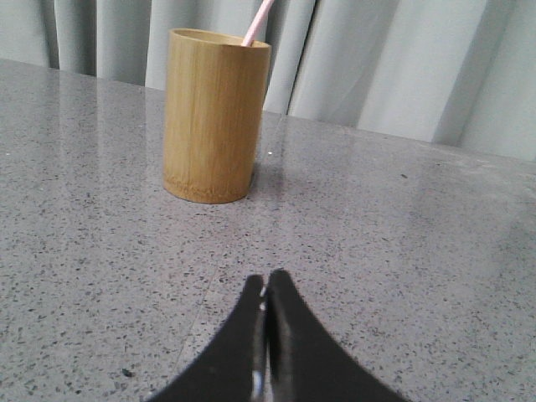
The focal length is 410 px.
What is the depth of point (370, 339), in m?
0.232
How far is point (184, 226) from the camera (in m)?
0.307
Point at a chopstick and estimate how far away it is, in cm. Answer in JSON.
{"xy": [257, 21], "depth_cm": 35.4}
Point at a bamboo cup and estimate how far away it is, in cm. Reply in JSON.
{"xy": [215, 116], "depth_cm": 31.1}
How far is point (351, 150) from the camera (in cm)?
54.9
